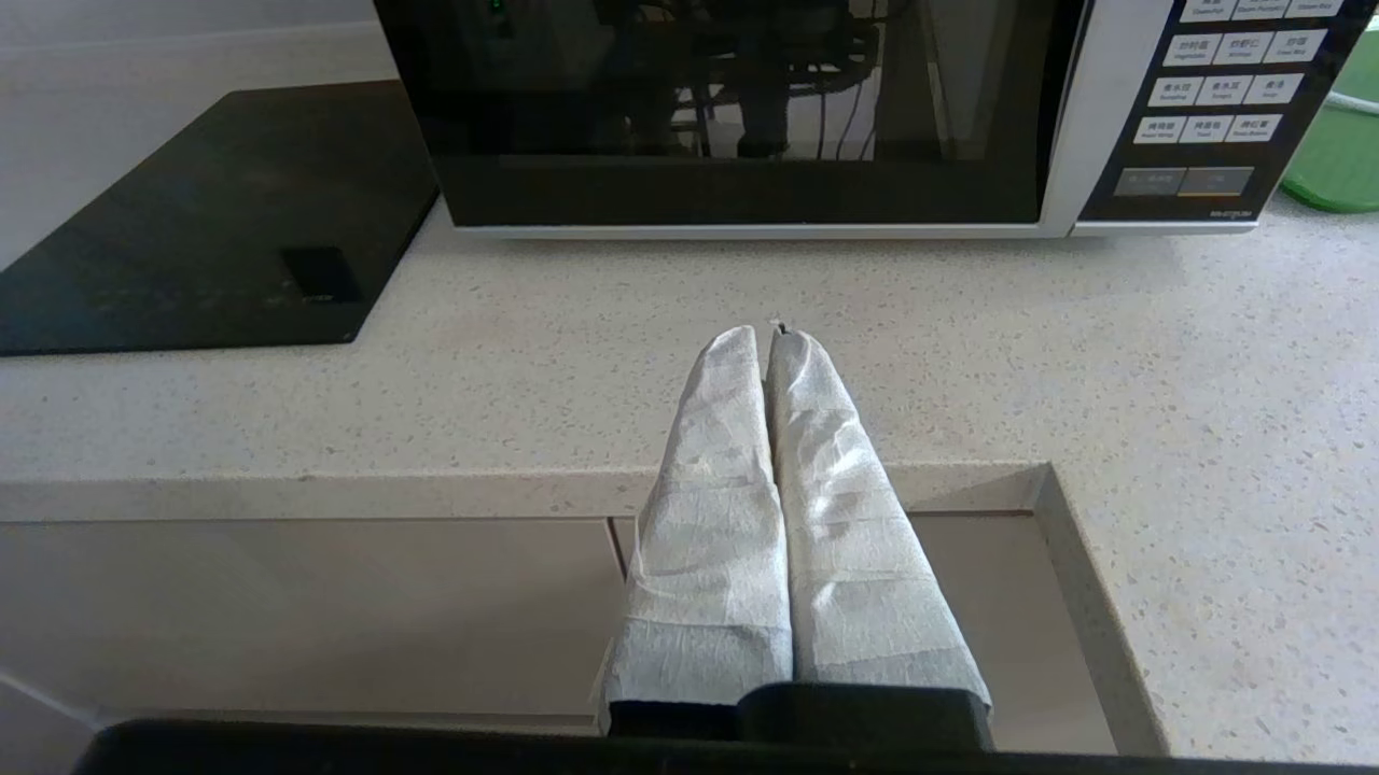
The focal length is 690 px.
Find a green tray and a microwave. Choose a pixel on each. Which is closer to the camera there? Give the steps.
Green tray: at (1333, 170), depth ≈ 46.8 cm
Microwave: at (677, 120), depth ≈ 41.4 cm
Depths: 41.4 < 46.8
Closer to the camera: microwave
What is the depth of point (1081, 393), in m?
0.37
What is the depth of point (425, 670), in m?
0.55
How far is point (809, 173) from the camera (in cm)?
43.2
